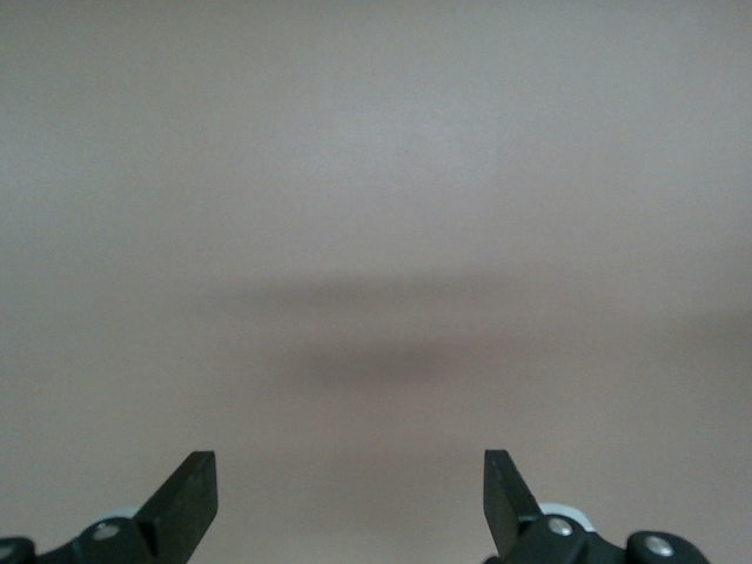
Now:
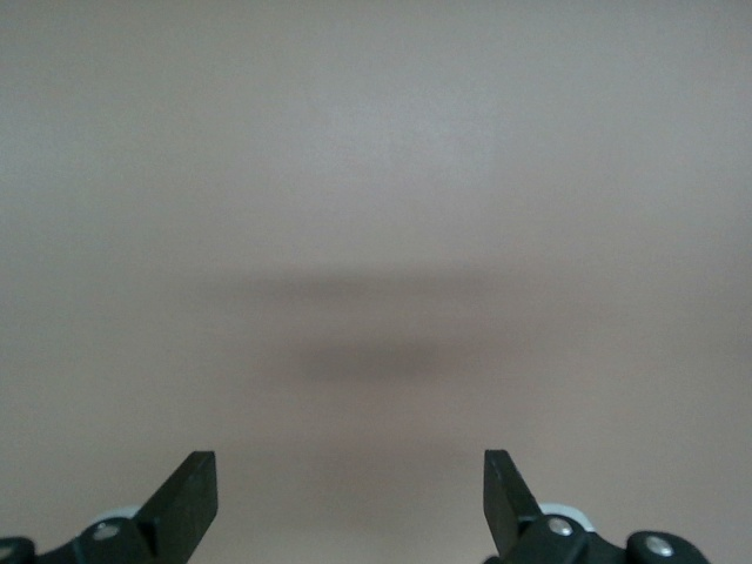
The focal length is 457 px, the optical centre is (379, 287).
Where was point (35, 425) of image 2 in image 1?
[54, 436]
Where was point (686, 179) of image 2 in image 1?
[689, 172]
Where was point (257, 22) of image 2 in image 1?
[262, 33]
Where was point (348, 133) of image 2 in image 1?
[353, 138]
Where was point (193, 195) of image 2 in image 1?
[203, 204]
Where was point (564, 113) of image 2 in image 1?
[566, 111]
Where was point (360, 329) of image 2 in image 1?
[370, 331]
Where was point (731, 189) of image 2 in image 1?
[734, 181]
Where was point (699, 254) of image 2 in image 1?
[705, 246]
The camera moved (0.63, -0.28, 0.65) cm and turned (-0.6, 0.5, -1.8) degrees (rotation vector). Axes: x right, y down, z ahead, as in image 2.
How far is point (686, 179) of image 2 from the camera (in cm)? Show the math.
In image 1: (689, 172)
Lens distortion: small
Without the rotation = (689, 172) rotated by (0.6, -0.5, 1.8) degrees = (688, 177)
Shift in x = 688 - 686 = 2 px, too small to triangulate
Depth by eye ≈ 48.3 cm
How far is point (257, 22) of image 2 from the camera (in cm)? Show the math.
In image 1: (262, 33)
Lens distortion: small
Without the rotation = (262, 33) rotated by (0.6, -0.5, 1.8) degrees = (265, 22)
Shift in x = 265 - 257 = 8 px, too small to triangulate
Depth by eye ≈ 45.7 cm
